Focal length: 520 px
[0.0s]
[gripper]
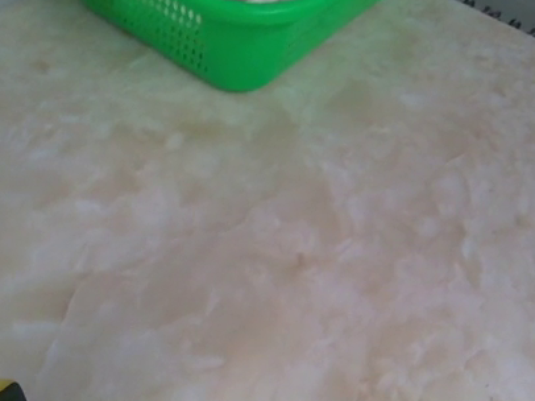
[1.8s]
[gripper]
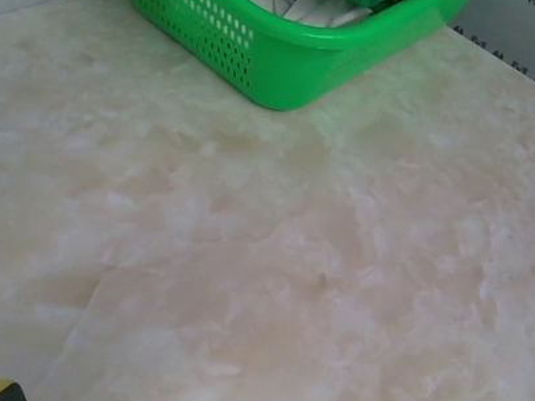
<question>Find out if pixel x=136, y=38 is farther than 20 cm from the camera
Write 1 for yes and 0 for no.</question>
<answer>1</answer>
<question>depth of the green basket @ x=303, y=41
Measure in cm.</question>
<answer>The green basket @ x=303, y=41 has a depth from the camera of 33.1 cm.</answer>
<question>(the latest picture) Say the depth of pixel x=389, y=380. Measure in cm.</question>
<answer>The camera's distance to pixel x=389, y=380 comes out to 29.2 cm.</answer>
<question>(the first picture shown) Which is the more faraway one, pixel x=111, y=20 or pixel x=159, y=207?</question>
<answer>From the camera's viewpoint, the farther of pixel x=111, y=20 and pixel x=159, y=207 is pixel x=111, y=20.</answer>
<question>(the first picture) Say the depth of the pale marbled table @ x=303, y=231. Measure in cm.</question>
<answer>The pale marbled table @ x=303, y=231 is at a depth of 34.0 cm.</answer>
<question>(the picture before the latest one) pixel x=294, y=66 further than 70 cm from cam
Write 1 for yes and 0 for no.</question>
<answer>0</answer>
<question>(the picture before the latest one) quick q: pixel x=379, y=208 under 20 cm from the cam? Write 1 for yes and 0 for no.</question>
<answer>0</answer>
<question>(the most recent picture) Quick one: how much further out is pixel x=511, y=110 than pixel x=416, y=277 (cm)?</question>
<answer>The distance from the camera to pixel x=511, y=110 exceeds that to pixel x=416, y=277 by 15.9 cm.</answer>
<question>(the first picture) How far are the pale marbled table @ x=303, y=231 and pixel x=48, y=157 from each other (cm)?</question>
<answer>The vector from the pale marbled table @ x=303, y=231 to pixel x=48, y=157 has a length of 18.0 cm.</answer>
